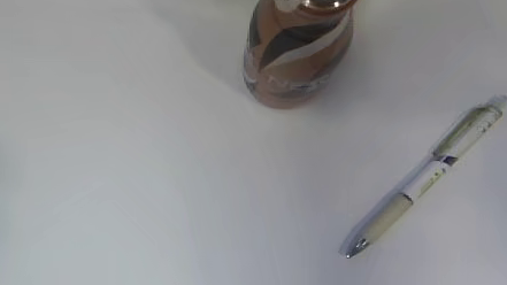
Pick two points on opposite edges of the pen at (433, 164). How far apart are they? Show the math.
Physical span ≈ 15.1 cm
Edge pixels: (345, 255), (502, 95)
Apparent span = sqrt((502 - 345)^2 + (255 - 95)^2) = 224 px
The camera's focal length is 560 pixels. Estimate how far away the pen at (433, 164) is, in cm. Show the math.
Depth = focal length * physical span / apparent span = 560 * 15.1 / 224 = 37.8 cm
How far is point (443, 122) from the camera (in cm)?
38.2
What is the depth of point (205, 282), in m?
0.380
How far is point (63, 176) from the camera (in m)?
0.389
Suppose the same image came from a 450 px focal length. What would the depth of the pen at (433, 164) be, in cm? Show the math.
Depth = focal length * physical span / apparent span = 450 * 15.1 / 224 = 30.3 cm
